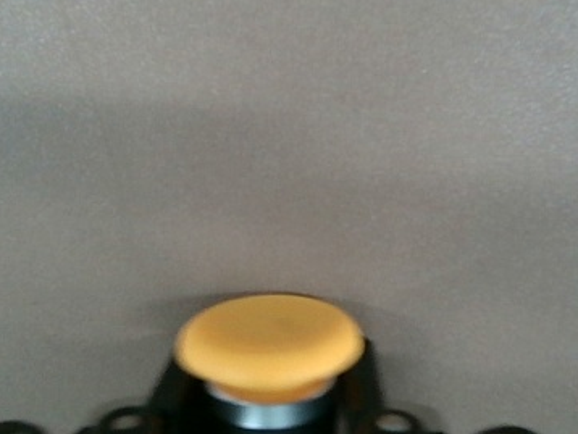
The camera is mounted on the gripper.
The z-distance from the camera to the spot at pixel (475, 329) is 153 mm.
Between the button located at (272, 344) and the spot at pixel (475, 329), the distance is 53 mm.
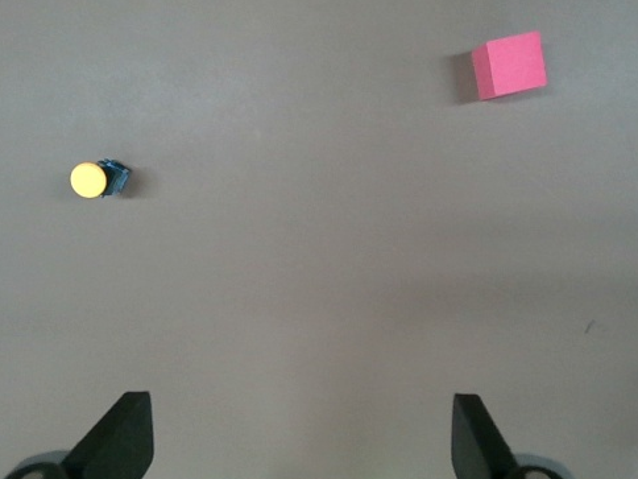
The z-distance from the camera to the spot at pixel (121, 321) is 673 mm.
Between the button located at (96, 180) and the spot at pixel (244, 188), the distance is 168 mm.
